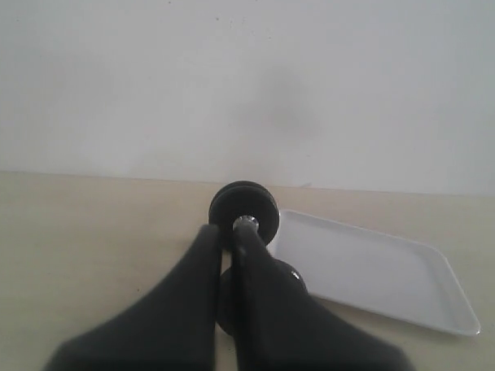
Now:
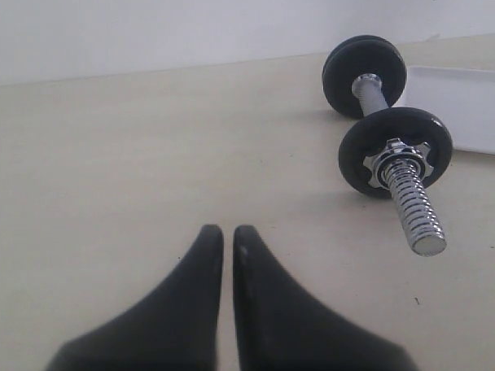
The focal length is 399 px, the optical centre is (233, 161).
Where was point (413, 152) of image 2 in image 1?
hidden
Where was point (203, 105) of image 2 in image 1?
[89, 217]
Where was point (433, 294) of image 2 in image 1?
out of view
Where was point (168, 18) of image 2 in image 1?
[71, 126]
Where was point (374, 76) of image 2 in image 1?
[252, 218]
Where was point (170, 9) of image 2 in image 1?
[76, 119]
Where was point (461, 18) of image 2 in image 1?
[327, 174]
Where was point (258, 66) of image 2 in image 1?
[153, 184]
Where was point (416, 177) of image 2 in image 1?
hidden
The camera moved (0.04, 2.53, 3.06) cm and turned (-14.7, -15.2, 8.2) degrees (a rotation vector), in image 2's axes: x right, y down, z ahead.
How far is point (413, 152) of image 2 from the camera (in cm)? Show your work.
In image 1: hidden, so can't triangulate
Depth by eye ≈ 30.8 cm
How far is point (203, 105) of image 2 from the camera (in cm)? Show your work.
In image 1: (89, 217)
Lens distortion: small
With the camera's turn undone = (89, 217) rotated by (14.7, 15.2, -8.2) degrees = (203, 125)
Disparity in y = 125 − 105 = 20 px
Pixels from centre = 125 − 161 = -36 px
Depth = (focal length × move down − pixels from centre × move ahead) / disparity = (399 × 2.53 − (-36) × 3.06) / 20 = (1009.47 − (-110.16)) / 20 = 1119.63 / 20 = 56.0 cm
